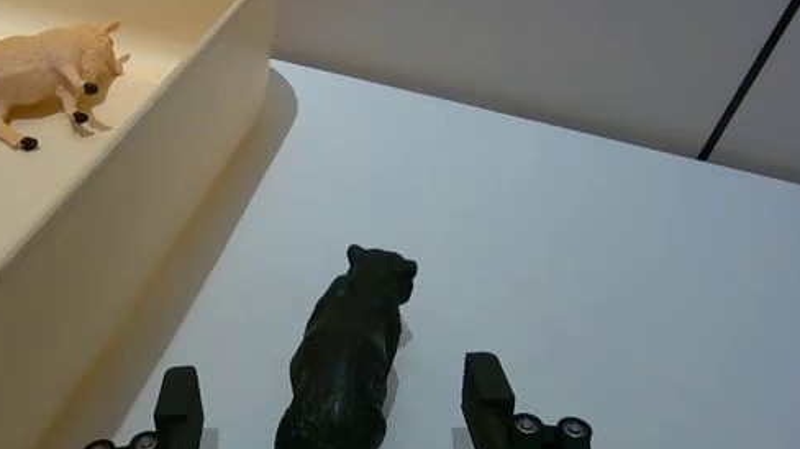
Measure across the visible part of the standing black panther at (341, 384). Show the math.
Real span ≈ 2.6 cm
Opposite edges: (289, 374), (387, 393)
Apparent span = √((387 − 289)² + (393 − 374)²) = 100 px
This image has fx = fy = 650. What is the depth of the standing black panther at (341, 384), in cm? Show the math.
Depth = focal length × real span ÷ apparent span = 650 × 2.6 ÷ 100 = 16.9 cm
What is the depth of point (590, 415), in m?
0.213
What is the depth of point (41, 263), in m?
0.147
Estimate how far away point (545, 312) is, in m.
0.243
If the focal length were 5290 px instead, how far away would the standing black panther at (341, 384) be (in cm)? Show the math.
Depth = focal length × real span ÷ apparent span = 5290 × 2.6 ÷ 100 = 137.5 cm
